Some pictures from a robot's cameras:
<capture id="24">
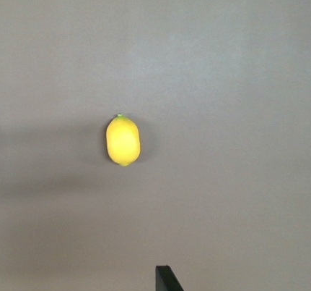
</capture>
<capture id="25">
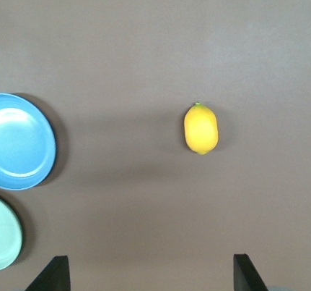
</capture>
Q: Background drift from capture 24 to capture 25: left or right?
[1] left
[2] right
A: [2]
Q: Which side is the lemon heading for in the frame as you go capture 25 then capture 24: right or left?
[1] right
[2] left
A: [2]
